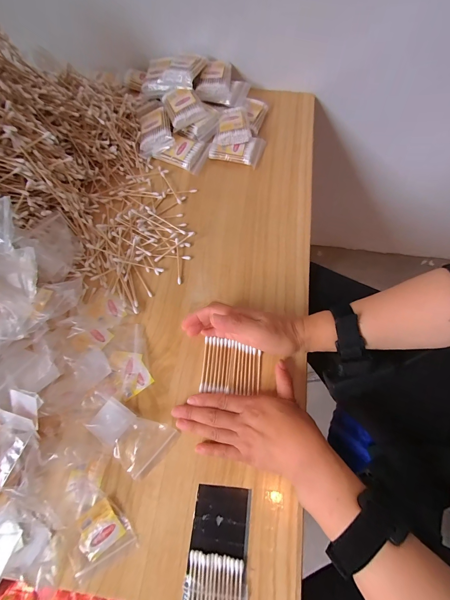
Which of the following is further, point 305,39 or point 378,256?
point 378,256

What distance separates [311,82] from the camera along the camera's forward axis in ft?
1.666

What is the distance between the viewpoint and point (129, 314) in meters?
0.367

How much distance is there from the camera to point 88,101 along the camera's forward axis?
42.4 centimetres

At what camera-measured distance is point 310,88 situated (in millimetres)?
522

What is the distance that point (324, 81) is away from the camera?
0.500m

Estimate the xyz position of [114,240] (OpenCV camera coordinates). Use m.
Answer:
(-0.165, -0.090, 0.394)

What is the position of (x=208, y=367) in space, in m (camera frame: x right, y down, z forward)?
(-0.022, 0.087, 0.342)

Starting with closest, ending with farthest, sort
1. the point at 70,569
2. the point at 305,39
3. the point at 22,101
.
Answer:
the point at 70,569 → the point at 22,101 → the point at 305,39

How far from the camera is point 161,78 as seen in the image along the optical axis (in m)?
0.466

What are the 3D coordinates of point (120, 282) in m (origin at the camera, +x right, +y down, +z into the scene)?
(-0.149, -0.025, 0.378)

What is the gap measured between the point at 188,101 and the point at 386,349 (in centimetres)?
48.0

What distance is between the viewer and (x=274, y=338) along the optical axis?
0.274m

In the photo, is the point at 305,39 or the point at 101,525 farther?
the point at 305,39

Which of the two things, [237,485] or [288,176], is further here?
[288,176]

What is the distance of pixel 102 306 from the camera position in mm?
369

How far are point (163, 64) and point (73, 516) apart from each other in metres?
0.688

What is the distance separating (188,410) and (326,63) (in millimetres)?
611

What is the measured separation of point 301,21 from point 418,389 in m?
0.549

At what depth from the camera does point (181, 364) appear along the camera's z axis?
34.5 cm

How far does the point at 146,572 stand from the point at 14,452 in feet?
0.628

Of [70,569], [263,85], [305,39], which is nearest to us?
[70,569]

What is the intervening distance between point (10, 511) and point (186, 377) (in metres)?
0.221
